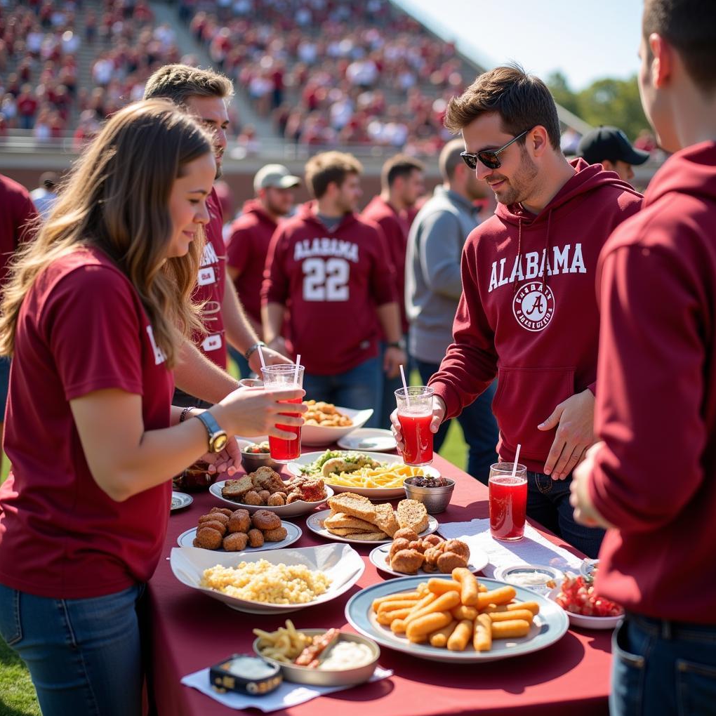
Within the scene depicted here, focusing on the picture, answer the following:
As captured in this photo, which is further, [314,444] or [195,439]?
[314,444]

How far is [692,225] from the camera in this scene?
147cm

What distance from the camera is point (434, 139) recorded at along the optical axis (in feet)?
89.0

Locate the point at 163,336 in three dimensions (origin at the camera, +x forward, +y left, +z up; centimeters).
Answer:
(206, 48, 5)

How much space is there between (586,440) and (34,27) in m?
30.6

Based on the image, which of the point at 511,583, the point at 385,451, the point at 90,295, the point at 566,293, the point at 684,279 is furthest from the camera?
the point at 385,451

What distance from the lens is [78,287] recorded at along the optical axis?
186 centimetres

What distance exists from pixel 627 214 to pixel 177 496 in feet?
6.34

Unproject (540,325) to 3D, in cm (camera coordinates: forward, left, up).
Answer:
(294, -64, 11)

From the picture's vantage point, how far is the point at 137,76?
26132 mm

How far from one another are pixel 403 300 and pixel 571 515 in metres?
5.16

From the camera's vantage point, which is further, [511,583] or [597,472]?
[511,583]

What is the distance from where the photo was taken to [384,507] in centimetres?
279

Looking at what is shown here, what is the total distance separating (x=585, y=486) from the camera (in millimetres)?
1574

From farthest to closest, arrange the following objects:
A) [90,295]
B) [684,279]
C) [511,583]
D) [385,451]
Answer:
[385,451] > [511,583] > [90,295] > [684,279]

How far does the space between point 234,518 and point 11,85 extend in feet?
79.9

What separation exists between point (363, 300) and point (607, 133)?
224 cm

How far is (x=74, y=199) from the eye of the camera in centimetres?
211

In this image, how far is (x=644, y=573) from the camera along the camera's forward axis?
1.56 meters

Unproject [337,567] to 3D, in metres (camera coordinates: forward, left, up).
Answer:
(2.41, 0.06, -0.60)

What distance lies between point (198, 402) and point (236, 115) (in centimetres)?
2574

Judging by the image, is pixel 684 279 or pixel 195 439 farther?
pixel 195 439

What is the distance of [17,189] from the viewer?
4.71 m
